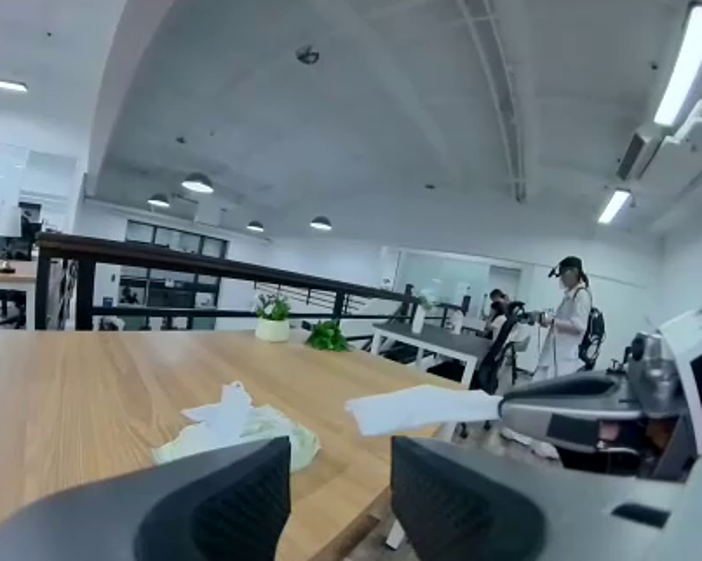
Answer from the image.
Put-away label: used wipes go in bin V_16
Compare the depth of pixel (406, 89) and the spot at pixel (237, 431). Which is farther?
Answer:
pixel (406, 89)
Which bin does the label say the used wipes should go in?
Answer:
Bin V_16
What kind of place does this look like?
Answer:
An indoor office-like space
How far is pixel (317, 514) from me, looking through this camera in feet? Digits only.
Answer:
0.7
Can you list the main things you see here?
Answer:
There is a wooden table with green plants and crumpled white and pale green material, robot grippers, a black railing, hanging lamps, a dark-topped table and people in the background.
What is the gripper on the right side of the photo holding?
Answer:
A thin white sheet, like a tissue or wipe
